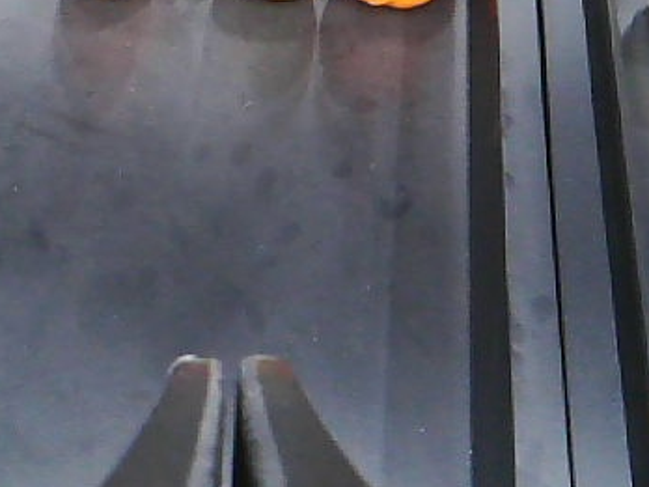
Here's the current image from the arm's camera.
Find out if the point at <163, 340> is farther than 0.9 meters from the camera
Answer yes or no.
No.
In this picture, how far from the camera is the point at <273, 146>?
The point at <273, 146> sits about 0.595 meters away.
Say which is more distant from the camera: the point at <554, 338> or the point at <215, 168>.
The point at <215, 168>.
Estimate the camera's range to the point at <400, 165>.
Somewhere near 0.599 meters.
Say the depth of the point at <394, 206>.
I'd say 0.581 meters.
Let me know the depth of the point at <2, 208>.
0.546 meters.
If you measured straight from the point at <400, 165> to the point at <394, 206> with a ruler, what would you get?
0.033 meters or so.
